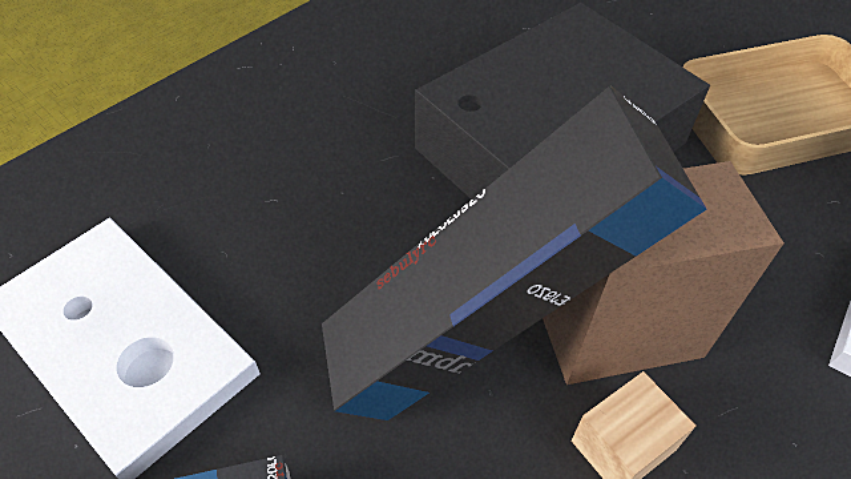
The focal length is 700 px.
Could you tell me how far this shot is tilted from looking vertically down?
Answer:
37°
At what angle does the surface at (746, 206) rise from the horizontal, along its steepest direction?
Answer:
0°
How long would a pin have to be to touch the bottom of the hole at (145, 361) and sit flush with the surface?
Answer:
13 millimeters
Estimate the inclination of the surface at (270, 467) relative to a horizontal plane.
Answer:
0°
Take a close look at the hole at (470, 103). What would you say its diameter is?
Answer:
14 millimeters
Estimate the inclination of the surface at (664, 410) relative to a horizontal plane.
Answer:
0°
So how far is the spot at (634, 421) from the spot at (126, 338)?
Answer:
248 millimeters
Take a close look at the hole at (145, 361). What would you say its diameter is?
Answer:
27 millimeters
